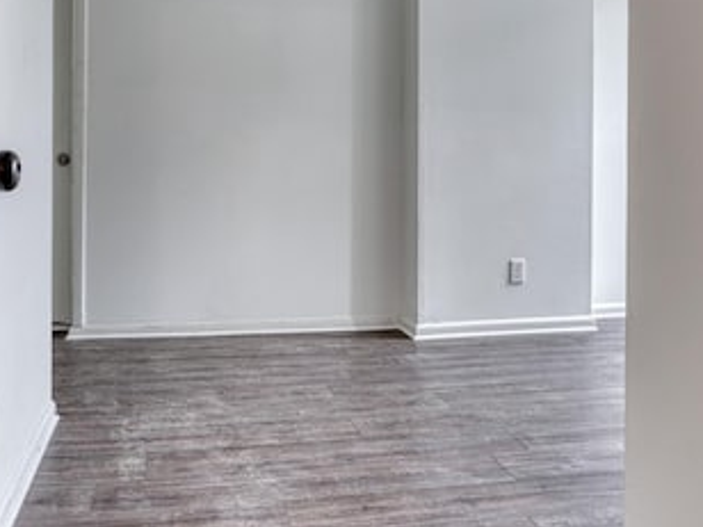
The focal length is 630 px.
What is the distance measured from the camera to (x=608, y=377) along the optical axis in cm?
294

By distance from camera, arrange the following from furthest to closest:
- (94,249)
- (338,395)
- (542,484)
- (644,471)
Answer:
(94,249) > (338,395) > (542,484) > (644,471)

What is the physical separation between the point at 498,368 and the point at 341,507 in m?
1.41

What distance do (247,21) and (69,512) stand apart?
2.39m

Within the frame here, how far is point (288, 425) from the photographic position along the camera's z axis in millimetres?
2278

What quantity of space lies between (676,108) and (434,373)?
2107 mm

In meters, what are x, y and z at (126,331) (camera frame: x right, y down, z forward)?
(-1.16, 0.34, 3.15)

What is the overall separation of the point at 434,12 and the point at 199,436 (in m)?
2.32

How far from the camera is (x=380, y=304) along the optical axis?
11.5ft

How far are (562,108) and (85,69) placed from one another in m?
2.48

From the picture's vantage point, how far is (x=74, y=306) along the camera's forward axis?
305 centimetres

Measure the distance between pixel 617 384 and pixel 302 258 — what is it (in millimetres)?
1511

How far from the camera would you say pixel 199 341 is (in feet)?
10.4

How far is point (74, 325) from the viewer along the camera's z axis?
307cm

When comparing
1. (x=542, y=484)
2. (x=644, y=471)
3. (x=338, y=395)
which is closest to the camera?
(x=644, y=471)

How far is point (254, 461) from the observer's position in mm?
1990

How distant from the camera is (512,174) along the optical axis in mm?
3416

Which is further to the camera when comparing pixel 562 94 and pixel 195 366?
pixel 562 94

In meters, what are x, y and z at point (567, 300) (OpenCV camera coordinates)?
(1.10, 0.16, 3.58)

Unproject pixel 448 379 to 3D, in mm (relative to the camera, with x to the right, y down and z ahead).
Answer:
(383, 469, 2835)

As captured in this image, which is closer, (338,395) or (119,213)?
(338,395)

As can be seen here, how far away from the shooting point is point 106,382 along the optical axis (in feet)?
8.45
